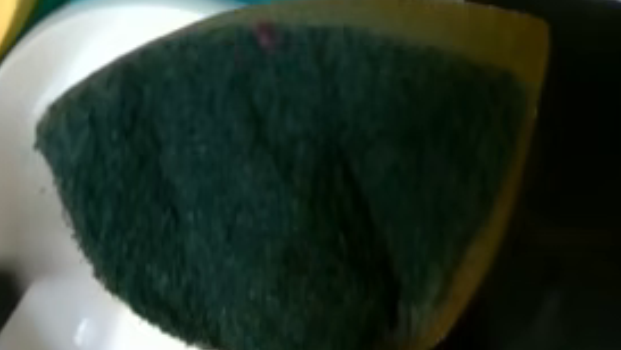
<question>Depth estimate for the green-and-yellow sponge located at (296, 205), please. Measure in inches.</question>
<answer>2.9</answer>
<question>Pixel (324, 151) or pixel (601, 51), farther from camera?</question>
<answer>pixel (601, 51)</answer>
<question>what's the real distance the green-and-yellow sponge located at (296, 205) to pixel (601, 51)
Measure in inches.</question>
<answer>5.3</answer>
